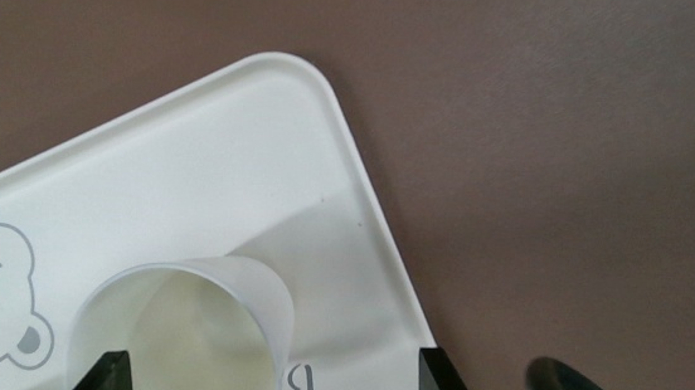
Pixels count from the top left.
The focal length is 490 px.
What is the current distance between the fingertips and the tray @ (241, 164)?
Options: 10.8 centimeters | 6.7 centimeters | 17.2 centimeters
Answer: 10.8 centimeters
What is the current distance between the fingertips and the white cup?
Options: 4.6 centimeters | 8.8 centimeters | 17.0 centimeters | 2.4 centimeters
Answer: 8.8 centimeters
